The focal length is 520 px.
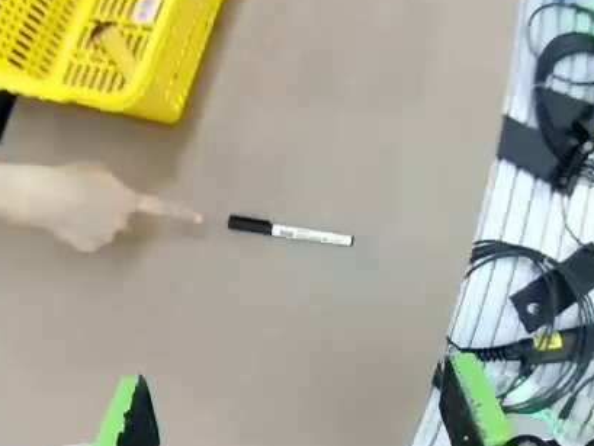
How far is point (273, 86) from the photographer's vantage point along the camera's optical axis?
60.0 centimetres

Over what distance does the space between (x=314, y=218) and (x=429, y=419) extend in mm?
340

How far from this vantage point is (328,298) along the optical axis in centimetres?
56.7

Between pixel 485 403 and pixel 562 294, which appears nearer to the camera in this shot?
pixel 485 403

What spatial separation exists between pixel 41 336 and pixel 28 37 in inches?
14.55

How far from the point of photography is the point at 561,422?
0.627m

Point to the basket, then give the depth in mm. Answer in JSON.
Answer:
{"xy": [18, 54], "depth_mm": 547}

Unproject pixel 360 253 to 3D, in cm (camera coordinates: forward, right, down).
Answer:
(57.0, 7.0, 3.3)

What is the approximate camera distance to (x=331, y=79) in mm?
596

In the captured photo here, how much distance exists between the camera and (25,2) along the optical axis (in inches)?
20.79

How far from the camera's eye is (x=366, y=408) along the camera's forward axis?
550 mm

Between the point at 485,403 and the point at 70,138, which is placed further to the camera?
the point at 70,138

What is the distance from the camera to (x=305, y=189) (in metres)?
0.582

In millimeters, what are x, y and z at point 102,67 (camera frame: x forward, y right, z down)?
(613, -244, -198)

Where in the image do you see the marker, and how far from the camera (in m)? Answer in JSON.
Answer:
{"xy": [292, 234], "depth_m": 0.573}

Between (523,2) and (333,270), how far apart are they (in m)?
0.570

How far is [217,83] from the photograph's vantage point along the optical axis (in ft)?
1.985

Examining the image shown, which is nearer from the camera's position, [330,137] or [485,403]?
[485,403]

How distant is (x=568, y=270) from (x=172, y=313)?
53.4 centimetres
